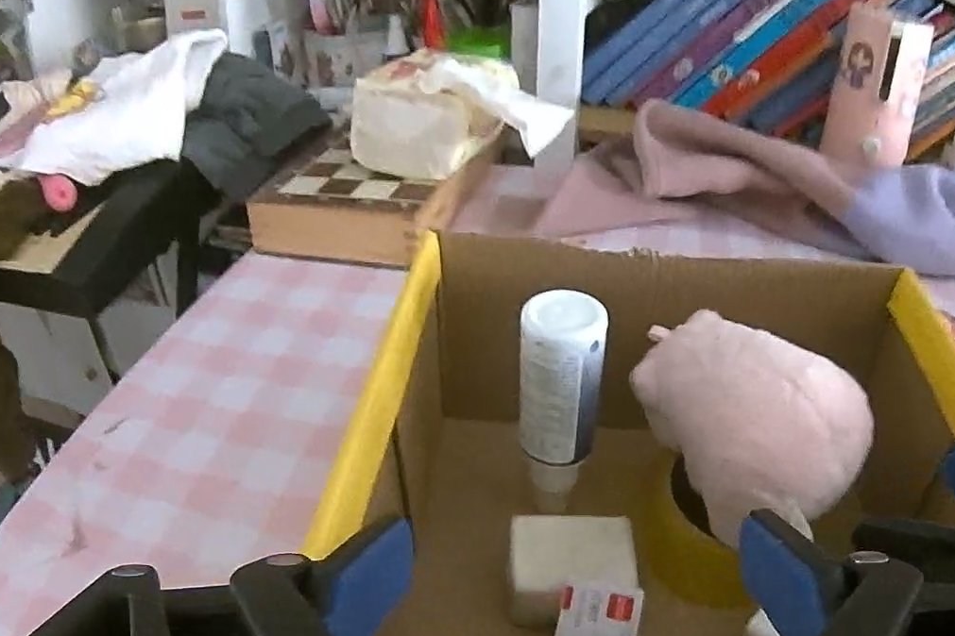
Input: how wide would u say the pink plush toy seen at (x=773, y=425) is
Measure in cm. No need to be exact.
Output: 7 cm
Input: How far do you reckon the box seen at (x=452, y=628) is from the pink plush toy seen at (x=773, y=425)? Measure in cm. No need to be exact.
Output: I'd say 16 cm.
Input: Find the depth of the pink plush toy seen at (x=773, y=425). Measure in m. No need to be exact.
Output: 0.25 m or so.
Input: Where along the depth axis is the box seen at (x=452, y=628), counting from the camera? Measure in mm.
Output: Its depth is about 281 mm.
